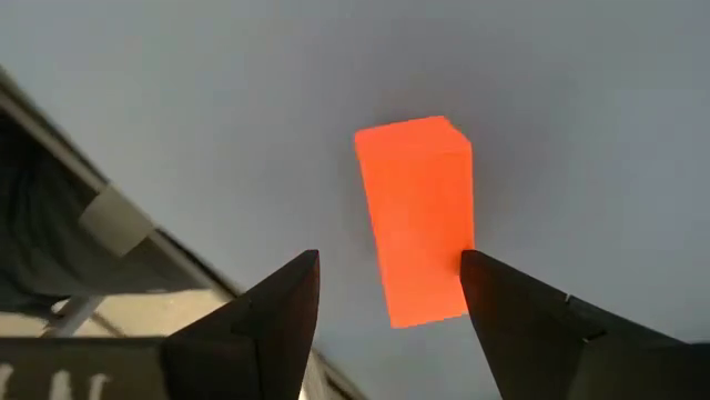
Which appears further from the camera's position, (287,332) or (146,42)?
(146,42)

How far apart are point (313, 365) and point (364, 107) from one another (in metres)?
0.145

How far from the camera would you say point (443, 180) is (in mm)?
98

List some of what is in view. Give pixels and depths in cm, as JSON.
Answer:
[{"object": "orange-red block", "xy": [418, 217], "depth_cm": 10.3}]

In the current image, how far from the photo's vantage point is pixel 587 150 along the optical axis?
0.116 metres

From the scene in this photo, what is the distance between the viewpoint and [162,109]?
0.138 meters

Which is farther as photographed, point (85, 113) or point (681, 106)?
point (85, 113)

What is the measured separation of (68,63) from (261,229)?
0.097 metres

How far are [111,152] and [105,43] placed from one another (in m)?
0.046

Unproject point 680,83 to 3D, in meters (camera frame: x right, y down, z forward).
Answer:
(0.093, -0.034, 0.102)

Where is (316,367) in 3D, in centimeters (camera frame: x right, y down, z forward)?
(-2.2, 9.2, 20.0)

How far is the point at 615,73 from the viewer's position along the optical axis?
104 mm

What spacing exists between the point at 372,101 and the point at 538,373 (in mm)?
91

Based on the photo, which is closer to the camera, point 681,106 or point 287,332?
point 287,332

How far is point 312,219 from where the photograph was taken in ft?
0.499

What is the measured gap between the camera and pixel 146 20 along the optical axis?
4.78 inches

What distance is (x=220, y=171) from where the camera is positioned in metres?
0.148

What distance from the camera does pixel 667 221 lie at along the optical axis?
0.404 ft
